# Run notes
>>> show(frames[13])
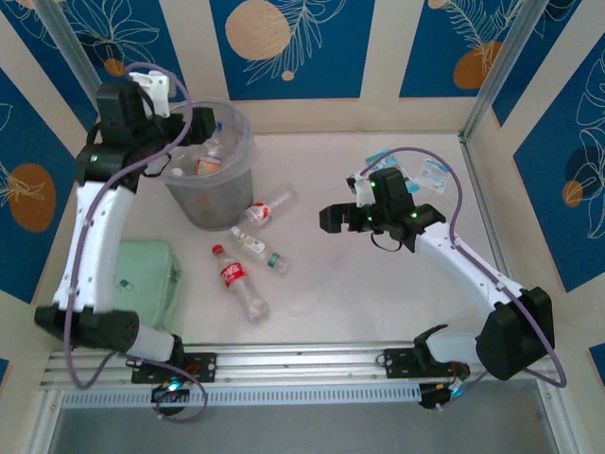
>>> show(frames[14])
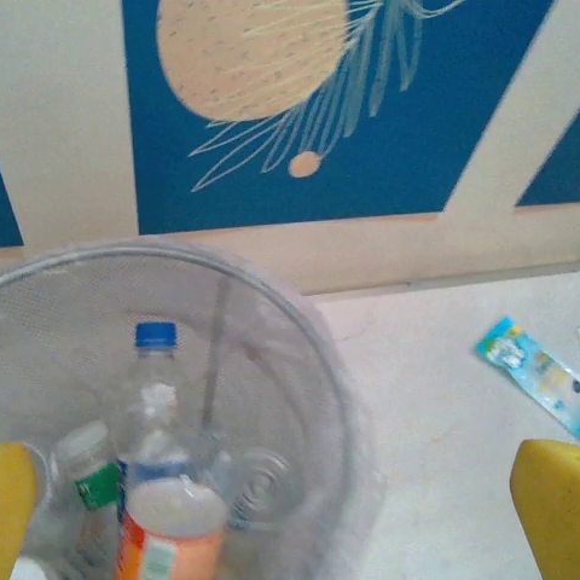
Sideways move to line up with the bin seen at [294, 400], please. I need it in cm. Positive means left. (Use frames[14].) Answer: -1.7
